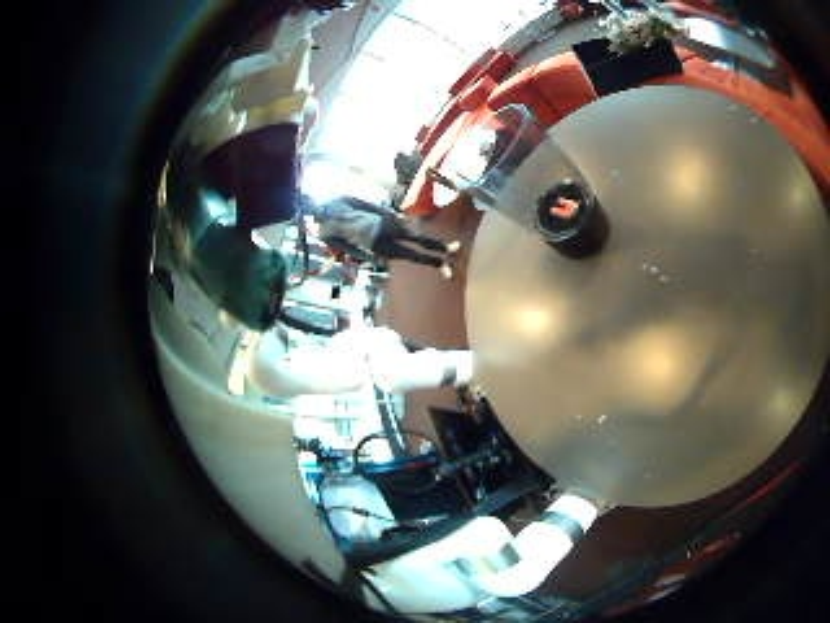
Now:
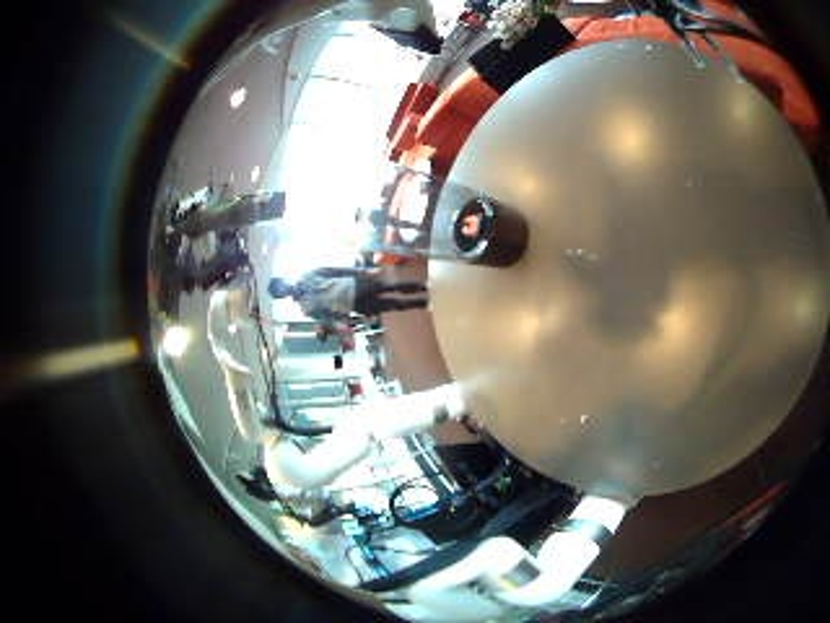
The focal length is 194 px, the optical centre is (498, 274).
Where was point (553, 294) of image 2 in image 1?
[609, 300]
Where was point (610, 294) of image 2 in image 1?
[663, 317]
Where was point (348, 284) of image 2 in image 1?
[373, 221]
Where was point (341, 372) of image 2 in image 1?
[335, 302]
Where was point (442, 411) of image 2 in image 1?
[451, 374]
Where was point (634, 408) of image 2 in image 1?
[645, 421]
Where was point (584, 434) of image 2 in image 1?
[591, 433]
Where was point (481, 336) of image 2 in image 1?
[517, 314]
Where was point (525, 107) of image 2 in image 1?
[629, 119]
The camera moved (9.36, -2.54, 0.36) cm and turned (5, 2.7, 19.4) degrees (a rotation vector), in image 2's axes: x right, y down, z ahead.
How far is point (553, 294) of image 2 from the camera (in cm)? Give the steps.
Match in image 1: (609, 300)
Lens distortion: too large to triangulate
Estimated depth ≈ 29.2 cm
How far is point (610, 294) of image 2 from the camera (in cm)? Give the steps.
Match in image 1: (663, 317)
Lens distortion: too large to triangulate
Estimated depth ≈ 23.0 cm
